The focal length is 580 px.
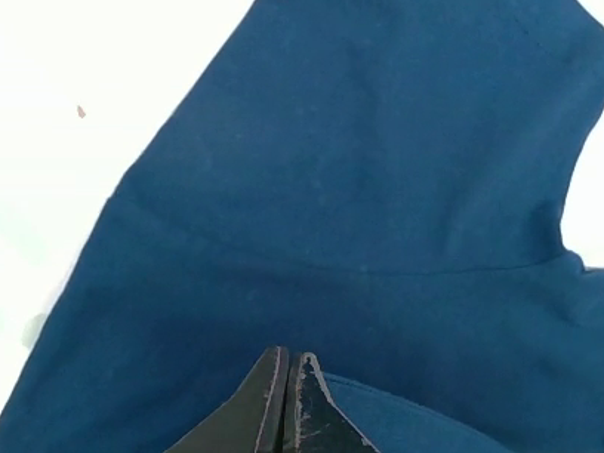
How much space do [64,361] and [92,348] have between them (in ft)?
0.038

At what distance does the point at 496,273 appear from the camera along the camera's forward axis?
277mm

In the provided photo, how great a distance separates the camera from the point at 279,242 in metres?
0.246

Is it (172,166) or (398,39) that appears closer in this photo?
(172,166)

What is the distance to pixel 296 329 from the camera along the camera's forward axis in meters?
0.251

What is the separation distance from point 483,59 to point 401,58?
41mm

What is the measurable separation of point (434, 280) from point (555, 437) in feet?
0.392

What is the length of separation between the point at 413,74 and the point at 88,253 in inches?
6.19

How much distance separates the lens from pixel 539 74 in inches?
10.86

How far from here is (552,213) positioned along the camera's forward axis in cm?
28.4

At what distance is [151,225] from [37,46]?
0.076 metres

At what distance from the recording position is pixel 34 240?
0.725 feet

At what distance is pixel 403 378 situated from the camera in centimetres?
26.9

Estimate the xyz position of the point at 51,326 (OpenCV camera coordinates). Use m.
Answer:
(-0.096, 0.039, 0.222)

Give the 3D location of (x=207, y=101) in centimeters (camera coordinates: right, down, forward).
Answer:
(-3.7, -4.9, 23.4)

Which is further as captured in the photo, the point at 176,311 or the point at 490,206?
the point at 490,206

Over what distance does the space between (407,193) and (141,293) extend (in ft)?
0.406

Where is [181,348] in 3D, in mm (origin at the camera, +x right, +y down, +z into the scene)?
(-50, 51, 237)

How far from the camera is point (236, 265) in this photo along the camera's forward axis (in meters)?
0.241

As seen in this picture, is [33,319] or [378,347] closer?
[33,319]

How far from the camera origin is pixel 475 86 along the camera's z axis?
0.880ft
